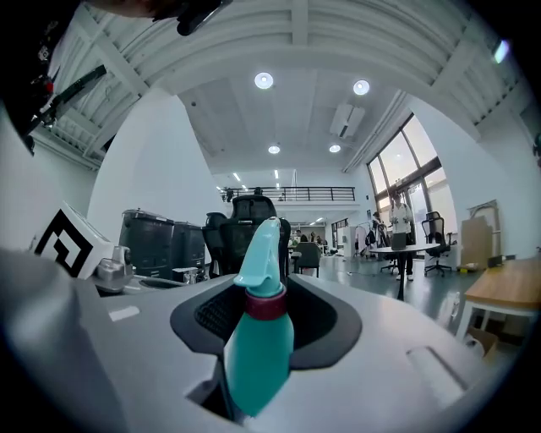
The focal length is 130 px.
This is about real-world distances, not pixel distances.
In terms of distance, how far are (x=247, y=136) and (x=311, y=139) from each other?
275.1 cm

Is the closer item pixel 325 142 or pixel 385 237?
pixel 385 237

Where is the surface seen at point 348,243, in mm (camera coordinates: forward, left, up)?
(4999, -3406, -1246)

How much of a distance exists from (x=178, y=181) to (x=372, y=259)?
6.118 meters

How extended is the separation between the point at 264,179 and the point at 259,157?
1198mm

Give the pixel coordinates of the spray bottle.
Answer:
(258, 337)

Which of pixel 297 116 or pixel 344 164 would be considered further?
pixel 344 164

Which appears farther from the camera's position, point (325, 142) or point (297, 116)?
point (325, 142)

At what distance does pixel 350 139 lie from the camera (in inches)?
174.09

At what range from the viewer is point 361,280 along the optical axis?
6.865 ft

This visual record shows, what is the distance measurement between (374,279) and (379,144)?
4633 mm

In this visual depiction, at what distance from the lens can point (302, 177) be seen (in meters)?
6.193

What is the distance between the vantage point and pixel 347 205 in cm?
533.9

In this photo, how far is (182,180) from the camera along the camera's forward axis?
2234 millimetres

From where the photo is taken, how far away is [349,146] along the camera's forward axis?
15.532 feet

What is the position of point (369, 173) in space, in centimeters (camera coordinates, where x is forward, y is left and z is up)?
(480.2, -450.4, 185.2)

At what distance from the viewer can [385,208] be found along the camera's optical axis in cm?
391.0

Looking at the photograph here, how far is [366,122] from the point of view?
10.770 ft
